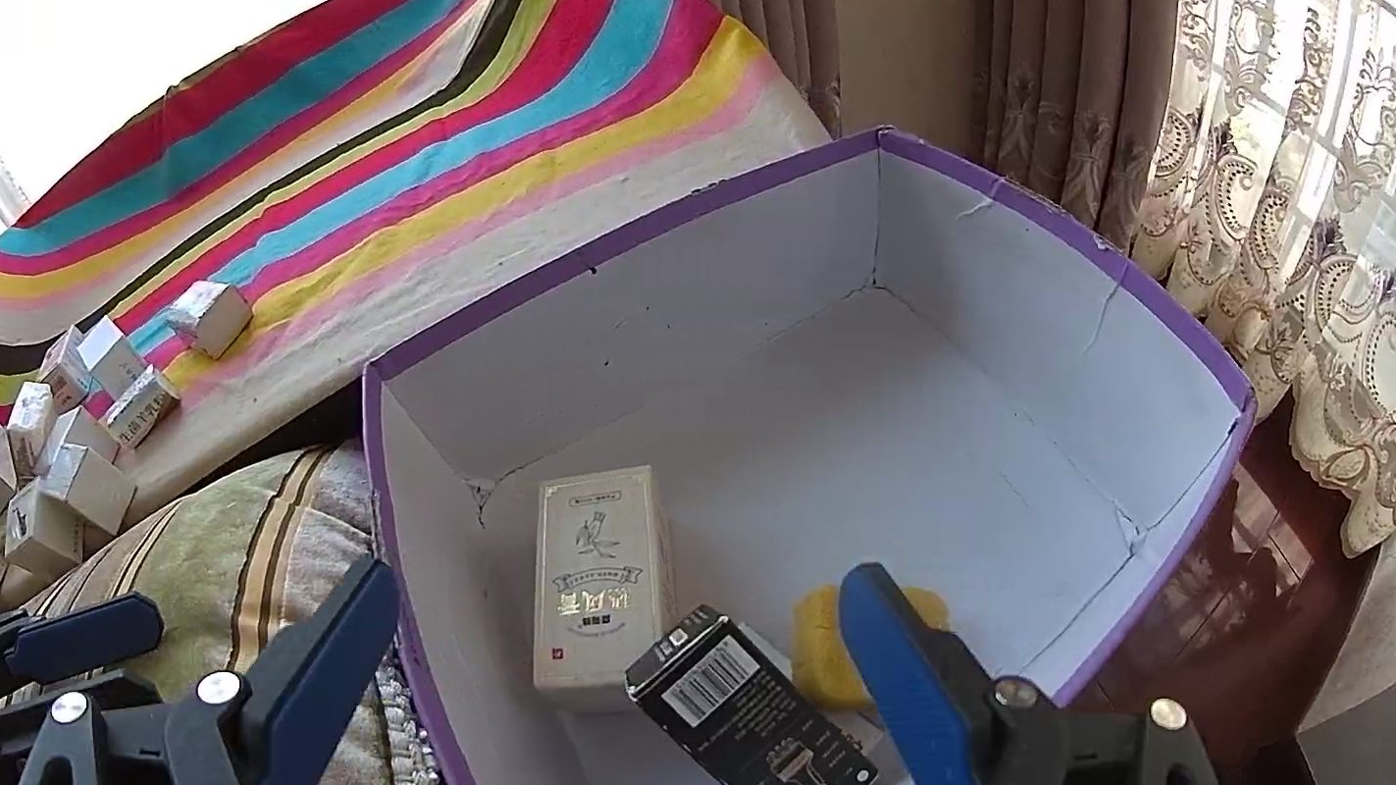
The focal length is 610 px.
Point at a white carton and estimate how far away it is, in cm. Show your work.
Location: (602, 571)
Endpoints: (534, 587), (671, 590)
Apparent size = √((671 - 534)² + (590 - 587)²) = 137 px
Real size ≈ 5.4 cm
Depth = focal length × real size / apparent size = 610 × 5.4 / 137 = 24.0 cm
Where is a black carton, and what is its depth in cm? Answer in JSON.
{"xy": [749, 718], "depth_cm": 15.9}
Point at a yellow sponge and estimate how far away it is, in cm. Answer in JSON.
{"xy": [818, 640], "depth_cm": 20.9}
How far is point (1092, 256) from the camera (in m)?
0.200
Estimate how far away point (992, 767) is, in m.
0.055
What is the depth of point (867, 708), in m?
0.194
